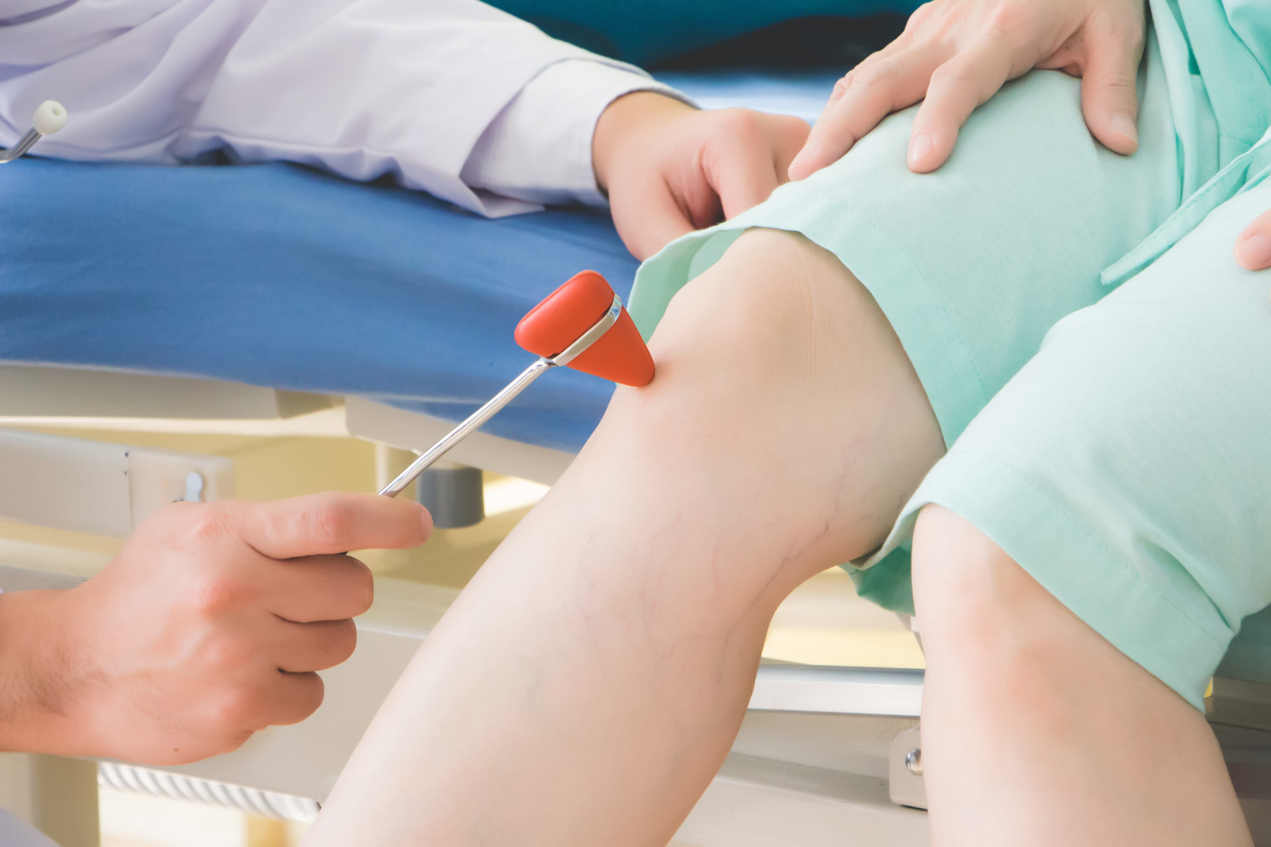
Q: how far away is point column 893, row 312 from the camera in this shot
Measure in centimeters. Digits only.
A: 65.3
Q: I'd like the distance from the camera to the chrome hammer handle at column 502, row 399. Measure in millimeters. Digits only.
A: 659
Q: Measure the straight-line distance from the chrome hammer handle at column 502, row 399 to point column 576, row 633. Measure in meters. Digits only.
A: 0.106
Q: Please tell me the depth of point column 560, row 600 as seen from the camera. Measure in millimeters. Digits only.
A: 630
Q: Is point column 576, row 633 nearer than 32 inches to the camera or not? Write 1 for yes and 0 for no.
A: 1
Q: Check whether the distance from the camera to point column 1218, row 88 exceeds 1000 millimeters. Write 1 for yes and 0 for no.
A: 0
